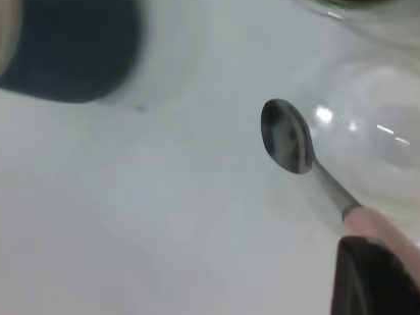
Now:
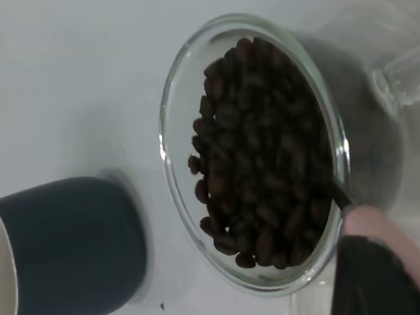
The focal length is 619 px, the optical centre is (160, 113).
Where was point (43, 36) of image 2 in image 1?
out of view
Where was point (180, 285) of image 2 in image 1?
[167, 89]
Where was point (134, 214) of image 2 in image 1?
[134, 12]
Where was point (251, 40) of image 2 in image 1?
out of view
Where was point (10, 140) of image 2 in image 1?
out of view
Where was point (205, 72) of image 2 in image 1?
out of view
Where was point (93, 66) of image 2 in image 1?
out of view
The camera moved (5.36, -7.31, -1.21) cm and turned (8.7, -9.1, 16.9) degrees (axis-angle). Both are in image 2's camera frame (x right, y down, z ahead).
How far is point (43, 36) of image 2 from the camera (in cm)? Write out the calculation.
In image 1: out of view, so can't triangulate
Estimated depth ≈ 50.8 cm
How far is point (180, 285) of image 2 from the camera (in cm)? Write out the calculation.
In image 1: (167, 89)
Lens distortion: small
Without the rotation = (167, 89) rotated by (-8.7, 9.1, -16.9) degrees = (272, 167)
Disparity in y = 167 - 285 = -118 px
Pixels from centre = 167 - 113 = 54 px
Depth = (focal length × move down - pixels from centre × move ahead) / disparity = (619 × (-7.31) - 54 × (-1.21)) / (-118) = (-4524.89 - (-65.34)) / (-118) = -4459.55 / (-118) = 37.8 cm
